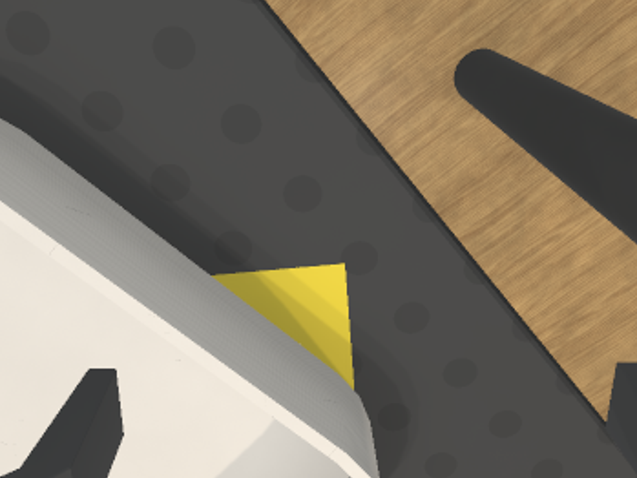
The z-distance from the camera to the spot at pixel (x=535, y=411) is 31.6 cm.
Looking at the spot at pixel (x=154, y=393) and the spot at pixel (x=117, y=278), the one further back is the spot at pixel (x=154, y=393).
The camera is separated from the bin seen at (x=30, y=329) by 28.5 cm.
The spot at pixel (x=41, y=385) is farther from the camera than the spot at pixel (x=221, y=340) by 4.7 cm.
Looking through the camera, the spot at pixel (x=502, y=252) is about 122.1 cm away.
